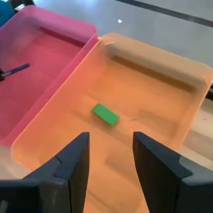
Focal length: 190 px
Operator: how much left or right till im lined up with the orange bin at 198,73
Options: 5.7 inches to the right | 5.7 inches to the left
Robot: 5.7 inches to the right
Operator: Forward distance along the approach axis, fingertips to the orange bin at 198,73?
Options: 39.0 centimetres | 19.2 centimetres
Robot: 19.2 centimetres
